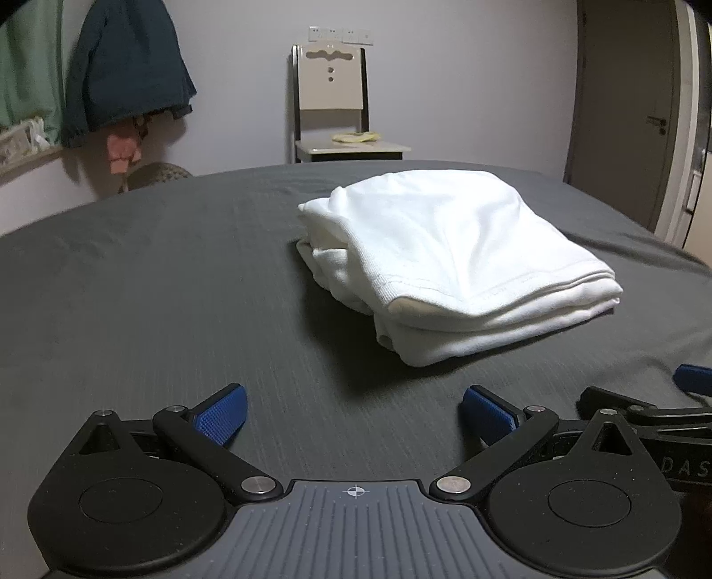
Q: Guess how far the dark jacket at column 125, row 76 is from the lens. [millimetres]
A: around 811 millimetres
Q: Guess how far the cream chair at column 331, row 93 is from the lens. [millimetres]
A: around 1451 millimetres
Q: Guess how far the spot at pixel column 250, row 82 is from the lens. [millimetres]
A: around 1324 millimetres
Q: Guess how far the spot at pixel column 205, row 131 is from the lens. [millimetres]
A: around 1378 millimetres
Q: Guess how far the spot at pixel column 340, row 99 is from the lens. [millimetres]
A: around 1484 millimetres
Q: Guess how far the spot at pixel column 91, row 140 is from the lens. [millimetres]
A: around 890 millimetres
